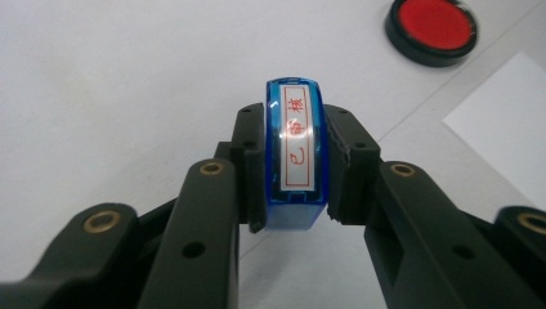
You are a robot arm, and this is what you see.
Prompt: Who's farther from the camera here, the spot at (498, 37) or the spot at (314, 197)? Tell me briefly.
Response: the spot at (498, 37)

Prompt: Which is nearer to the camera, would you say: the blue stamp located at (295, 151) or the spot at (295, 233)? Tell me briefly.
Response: That's the blue stamp located at (295, 151).

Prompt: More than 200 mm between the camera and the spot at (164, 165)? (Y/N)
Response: N

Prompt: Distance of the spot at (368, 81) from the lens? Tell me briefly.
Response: 199 mm.

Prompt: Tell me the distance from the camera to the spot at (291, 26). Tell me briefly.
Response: It's roughly 213 mm from the lens.

